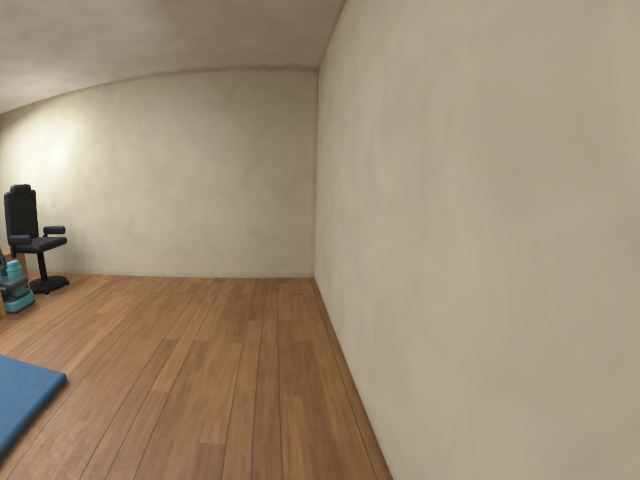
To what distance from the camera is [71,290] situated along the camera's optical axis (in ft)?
8.717

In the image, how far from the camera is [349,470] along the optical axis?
3.322ft

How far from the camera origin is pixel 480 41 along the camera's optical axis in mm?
503

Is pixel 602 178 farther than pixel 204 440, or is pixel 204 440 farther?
pixel 204 440

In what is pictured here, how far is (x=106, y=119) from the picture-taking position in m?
2.954

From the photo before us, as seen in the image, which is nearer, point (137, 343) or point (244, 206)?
point (137, 343)

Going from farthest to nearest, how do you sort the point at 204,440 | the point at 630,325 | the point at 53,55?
the point at 53,55, the point at 204,440, the point at 630,325

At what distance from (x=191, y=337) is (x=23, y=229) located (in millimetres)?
2866

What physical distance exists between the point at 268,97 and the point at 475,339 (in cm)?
339.5

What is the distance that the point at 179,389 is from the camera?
147.1 centimetres

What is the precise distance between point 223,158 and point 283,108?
0.922 metres

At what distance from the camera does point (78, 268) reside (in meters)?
3.250

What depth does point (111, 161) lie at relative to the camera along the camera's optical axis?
3077mm

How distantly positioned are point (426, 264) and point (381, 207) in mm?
460

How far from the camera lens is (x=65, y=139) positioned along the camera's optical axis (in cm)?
288.8

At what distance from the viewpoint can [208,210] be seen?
3386 millimetres

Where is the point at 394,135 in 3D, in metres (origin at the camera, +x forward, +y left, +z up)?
(1.078, -0.287, 0.403)

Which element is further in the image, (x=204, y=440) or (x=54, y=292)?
(x=54, y=292)

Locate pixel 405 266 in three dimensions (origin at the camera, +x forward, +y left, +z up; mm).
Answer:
(1008, -298, -92)

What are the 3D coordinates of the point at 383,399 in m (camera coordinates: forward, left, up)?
(1.162, -0.279, -0.701)

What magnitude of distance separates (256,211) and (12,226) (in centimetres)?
319.4

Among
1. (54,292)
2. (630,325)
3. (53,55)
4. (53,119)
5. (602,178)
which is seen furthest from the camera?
(53,119)

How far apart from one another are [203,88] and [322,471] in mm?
3777
